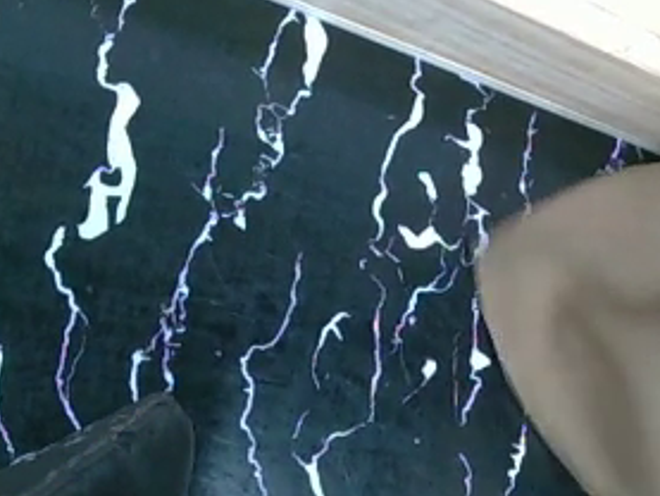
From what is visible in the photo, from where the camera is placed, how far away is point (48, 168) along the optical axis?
299 millimetres

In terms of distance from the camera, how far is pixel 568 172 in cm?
37.1

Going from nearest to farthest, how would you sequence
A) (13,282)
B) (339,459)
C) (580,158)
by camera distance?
(13,282) → (339,459) → (580,158)

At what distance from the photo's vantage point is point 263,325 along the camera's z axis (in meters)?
0.31

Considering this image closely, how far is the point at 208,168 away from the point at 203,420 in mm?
82

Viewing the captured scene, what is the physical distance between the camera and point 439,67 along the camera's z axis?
35.9 centimetres

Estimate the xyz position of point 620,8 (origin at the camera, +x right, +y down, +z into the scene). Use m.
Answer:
(0.126, -0.104, 0.394)

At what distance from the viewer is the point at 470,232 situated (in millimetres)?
349

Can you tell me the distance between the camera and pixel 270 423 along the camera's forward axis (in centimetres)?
30.6

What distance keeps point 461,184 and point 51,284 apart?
0.15 metres

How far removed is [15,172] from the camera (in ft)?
0.97

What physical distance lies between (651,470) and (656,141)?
0.478ft

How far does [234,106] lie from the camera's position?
325mm

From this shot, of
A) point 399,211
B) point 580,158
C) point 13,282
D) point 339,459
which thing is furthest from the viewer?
point 580,158

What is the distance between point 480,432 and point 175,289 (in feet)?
0.39

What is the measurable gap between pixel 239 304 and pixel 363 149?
0.07 metres

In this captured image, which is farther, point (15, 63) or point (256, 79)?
point (256, 79)

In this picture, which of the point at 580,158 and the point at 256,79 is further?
the point at 580,158

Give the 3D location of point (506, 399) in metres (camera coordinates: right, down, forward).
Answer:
(0.066, 0.056, 0.339)

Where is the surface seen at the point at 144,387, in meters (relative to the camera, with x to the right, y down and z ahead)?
(-0.056, 0.043, 0.295)

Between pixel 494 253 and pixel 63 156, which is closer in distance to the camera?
pixel 63 156

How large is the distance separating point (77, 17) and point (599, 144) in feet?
0.67

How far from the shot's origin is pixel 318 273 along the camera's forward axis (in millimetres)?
323
